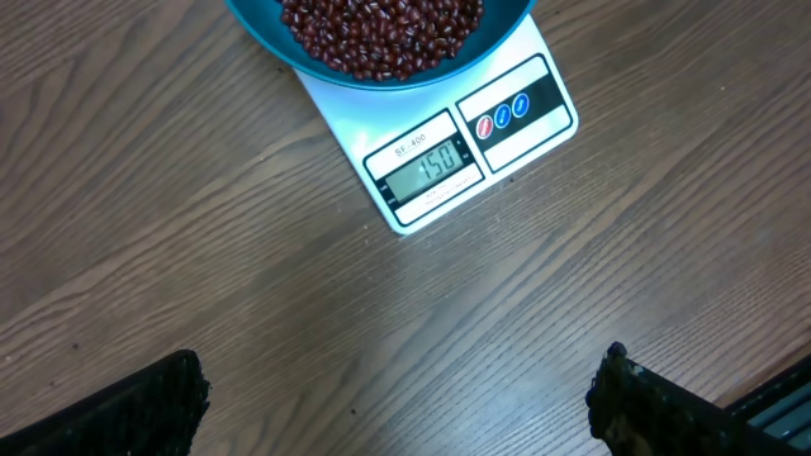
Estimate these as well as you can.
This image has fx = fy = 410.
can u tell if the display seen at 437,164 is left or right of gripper right
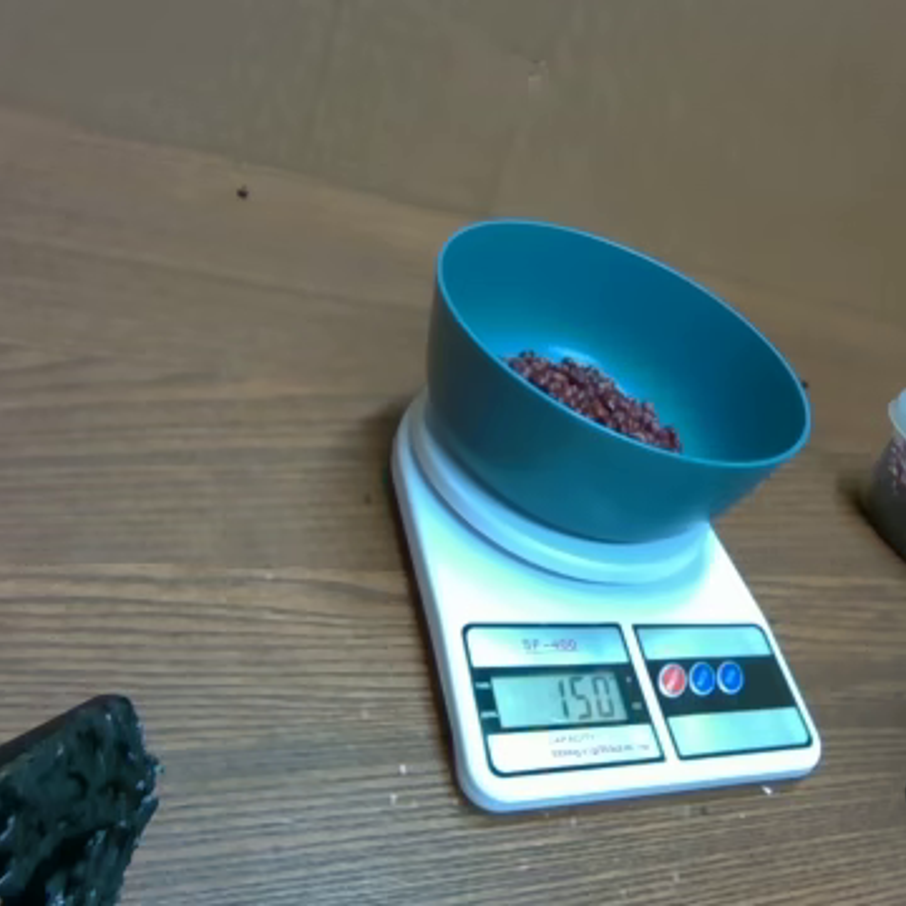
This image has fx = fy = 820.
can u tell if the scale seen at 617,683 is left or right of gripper right
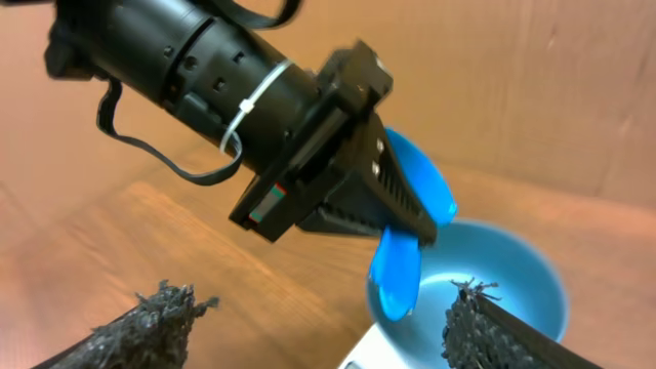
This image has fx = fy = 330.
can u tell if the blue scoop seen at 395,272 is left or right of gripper right
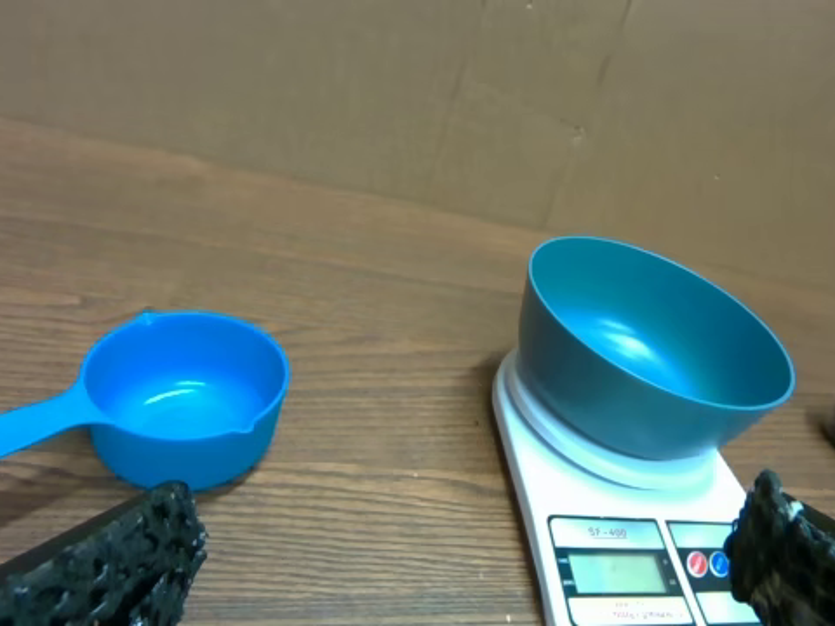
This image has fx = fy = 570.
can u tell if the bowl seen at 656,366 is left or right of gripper right
